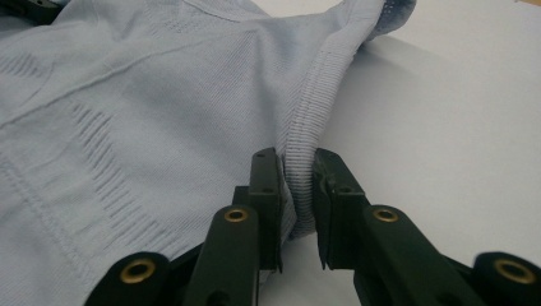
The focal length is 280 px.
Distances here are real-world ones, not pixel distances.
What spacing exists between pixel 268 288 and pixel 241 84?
11.0 centimetres

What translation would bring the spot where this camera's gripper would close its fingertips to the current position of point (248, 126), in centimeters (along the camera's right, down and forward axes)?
(-2.0, -2.0, 3.4)

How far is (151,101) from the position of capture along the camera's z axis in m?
0.17

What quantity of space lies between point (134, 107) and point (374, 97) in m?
0.15

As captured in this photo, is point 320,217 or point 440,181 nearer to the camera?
point 320,217

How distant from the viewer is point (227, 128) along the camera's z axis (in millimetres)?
149

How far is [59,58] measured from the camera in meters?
0.19

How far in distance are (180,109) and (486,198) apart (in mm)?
170

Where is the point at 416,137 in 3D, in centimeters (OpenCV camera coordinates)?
(8.6, -0.9, 16.2)

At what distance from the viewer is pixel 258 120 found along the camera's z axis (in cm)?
14.7

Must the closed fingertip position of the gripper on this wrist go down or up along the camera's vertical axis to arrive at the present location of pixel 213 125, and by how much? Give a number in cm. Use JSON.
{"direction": "up", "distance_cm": 2.2}

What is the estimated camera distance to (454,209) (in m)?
0.14

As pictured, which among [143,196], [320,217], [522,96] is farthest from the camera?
[522,96]

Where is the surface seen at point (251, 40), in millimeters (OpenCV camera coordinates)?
(-12, -74, 181)

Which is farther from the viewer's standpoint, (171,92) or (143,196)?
(171,92)

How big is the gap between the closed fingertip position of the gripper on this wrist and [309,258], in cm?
4.1

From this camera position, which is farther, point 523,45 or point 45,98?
point 523,45

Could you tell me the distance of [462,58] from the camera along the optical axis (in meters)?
0.20

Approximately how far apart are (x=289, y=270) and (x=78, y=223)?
9.1 centimetres

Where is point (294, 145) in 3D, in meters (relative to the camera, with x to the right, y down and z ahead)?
(0.009, -0.003, 0.104)

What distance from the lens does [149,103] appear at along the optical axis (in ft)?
0.54

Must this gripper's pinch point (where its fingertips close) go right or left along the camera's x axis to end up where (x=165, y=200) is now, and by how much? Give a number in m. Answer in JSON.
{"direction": "left", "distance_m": 0.055}

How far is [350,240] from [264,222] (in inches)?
0.95

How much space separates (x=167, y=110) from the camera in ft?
0.53

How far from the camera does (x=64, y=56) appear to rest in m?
0.19

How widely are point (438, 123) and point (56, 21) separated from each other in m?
0.28

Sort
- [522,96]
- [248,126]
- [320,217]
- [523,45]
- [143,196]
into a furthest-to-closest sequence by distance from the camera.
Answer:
1. [523,45]
2. [522,96]
3. [248,126]
4. [143,196]
5. [320,217]
